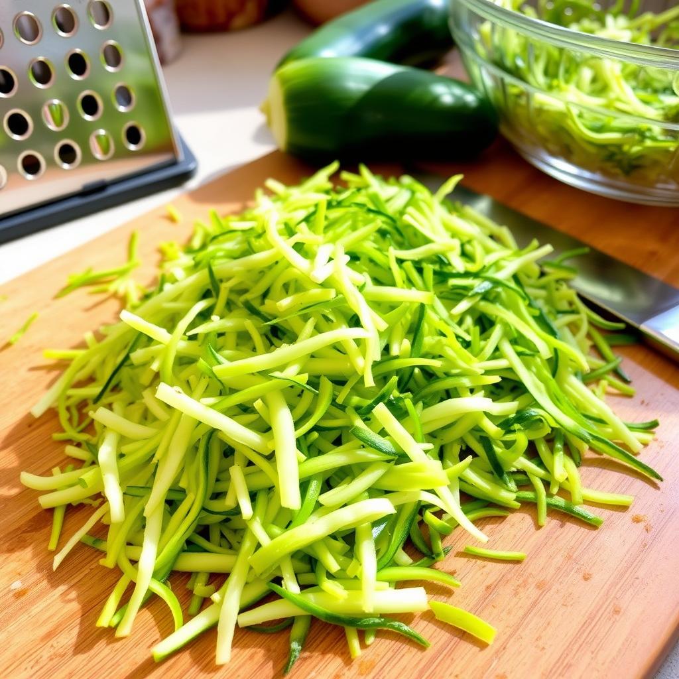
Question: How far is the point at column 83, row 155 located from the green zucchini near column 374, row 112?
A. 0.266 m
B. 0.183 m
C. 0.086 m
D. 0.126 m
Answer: B. 0.183 m

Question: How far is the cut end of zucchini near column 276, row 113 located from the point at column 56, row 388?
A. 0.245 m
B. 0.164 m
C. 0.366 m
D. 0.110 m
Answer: A. 0.245 m

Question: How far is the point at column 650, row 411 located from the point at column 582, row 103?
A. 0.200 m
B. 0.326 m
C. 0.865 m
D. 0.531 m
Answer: A. 0.200 m

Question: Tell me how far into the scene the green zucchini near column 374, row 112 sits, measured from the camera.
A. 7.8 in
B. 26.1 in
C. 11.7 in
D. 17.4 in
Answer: B. 26.1 in

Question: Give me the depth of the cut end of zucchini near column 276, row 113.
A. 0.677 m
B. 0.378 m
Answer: A. 0.677 m

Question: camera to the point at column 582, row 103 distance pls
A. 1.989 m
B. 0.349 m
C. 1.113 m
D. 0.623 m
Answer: D. 0.623 m

